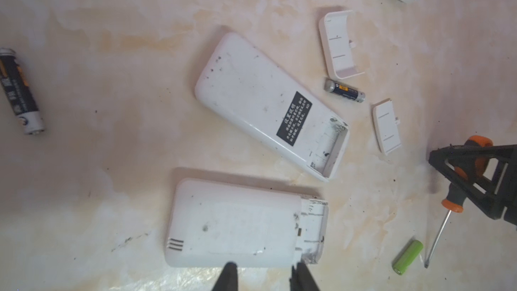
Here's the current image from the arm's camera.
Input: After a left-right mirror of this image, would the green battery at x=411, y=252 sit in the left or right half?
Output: Left.
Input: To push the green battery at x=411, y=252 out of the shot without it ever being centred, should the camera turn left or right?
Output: Left.
